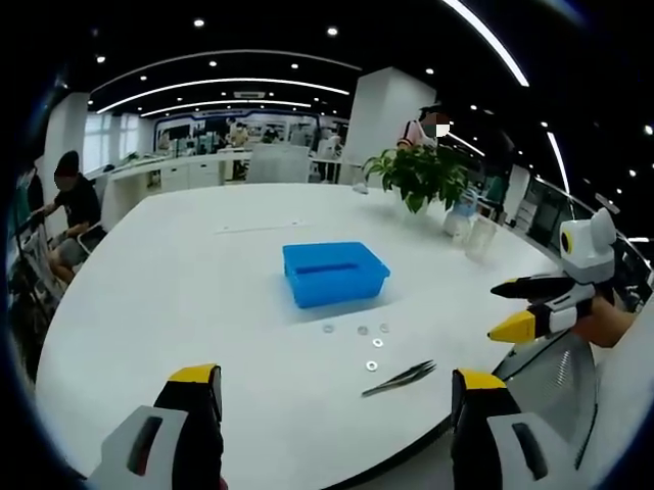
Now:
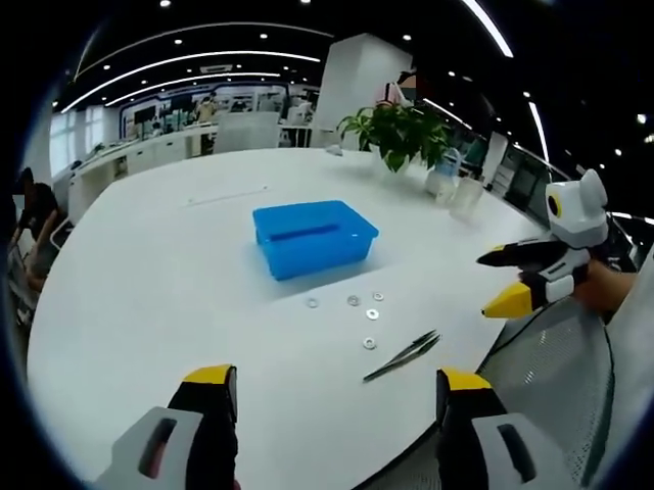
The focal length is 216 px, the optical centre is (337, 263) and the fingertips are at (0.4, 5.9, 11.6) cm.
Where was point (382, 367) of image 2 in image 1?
[380, 385]
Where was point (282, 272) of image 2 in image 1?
[305, 301]
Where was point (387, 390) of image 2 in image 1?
[383, 406]
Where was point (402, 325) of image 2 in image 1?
[403, 353]
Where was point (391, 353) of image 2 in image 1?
[390, 375]
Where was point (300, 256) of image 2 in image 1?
[321, 289]
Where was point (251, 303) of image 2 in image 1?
[275, 325]
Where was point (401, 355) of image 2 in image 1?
[398, 378]
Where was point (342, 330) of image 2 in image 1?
[350, 353]
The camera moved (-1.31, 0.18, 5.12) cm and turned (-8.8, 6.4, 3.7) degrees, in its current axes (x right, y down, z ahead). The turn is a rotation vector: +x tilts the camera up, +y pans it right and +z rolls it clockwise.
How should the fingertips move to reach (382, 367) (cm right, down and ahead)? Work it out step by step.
Same point in image 1: (380, 385)
Lens distortion: too large to triangulate
Depth ≈ 21.0 cm
Right of the camera ≈ 4.8 cm
Down from the camera ≈ 11.2 cm
From the fingertips = (right, down, depth) - fingertips = (4.8, 11.2, 21.0) - (0.4, 5.9, 11.6) = (4.4, 5.3, 9.4) cm
Would the fingertips close on that exact spot? no
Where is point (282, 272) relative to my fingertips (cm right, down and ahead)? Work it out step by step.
Same point in image 1: (305, 301)
Lens distortion: small
Without the rotation = (305, 301) rotated by (8.8, -6.4, -3.7) degrees = (282, 271)
Shift in y = 271 - 272 = -1 px, too small to triangulate
Depth ≈ 27.8 cm
Right of the camera ≈ -7.3 cm
Down from the camera ≈ 1.2 cm
From the fingertips = (right, down, depth) - fingertips = (-7.3, 1.2, 27.8) - (0.4, 5.9, 11.6) = (-7.7, -4.7, 16.2) cm
Would the fingertips close on that exact spot? no
